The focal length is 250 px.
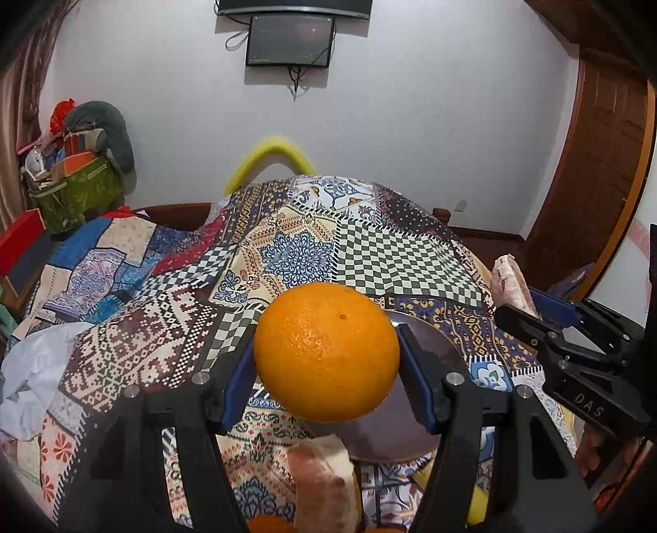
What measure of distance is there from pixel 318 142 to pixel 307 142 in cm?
5.7

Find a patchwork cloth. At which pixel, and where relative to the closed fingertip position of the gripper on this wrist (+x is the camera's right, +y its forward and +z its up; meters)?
[390, 250], offset (0.115, 0.333, 0.060)

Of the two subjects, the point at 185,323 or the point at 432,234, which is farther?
the point at 432,234

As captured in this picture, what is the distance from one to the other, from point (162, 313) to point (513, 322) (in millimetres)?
344

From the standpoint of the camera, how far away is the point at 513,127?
1.18m

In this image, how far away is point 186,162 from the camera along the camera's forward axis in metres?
1.16

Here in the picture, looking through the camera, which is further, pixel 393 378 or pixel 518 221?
pixel 518 221

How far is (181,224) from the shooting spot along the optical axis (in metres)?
0.73

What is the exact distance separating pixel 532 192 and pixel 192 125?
8.107 ft

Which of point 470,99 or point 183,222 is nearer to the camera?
point 183,222

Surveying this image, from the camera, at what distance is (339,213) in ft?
1.64

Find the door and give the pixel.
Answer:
[596, 164]

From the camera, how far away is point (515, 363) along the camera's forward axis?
0.27 m

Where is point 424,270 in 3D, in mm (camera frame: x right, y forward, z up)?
(164, 416, -11)

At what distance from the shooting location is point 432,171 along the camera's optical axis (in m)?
1.40

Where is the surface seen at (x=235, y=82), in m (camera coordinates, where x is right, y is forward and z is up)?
(-0.465, 0.947, 0.899)

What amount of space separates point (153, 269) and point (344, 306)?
0.52m

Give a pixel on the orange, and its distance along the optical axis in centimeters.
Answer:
[327,353], 8.2 centimeters

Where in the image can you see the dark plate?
(443, 353)

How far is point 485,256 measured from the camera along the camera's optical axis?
1.59 m

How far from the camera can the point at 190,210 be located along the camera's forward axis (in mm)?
719
